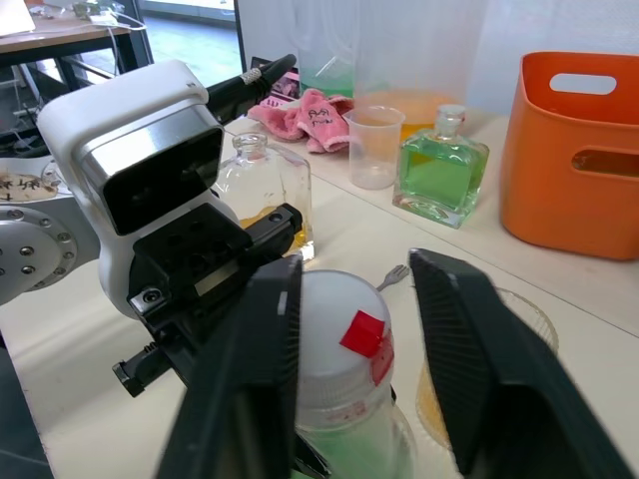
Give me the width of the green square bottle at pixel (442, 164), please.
9.3 cm, roughly.
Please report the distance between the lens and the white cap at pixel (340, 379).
Close to 9.7 cm.
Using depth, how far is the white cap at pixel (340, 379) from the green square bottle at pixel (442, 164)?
Approximately 37.2 cm.
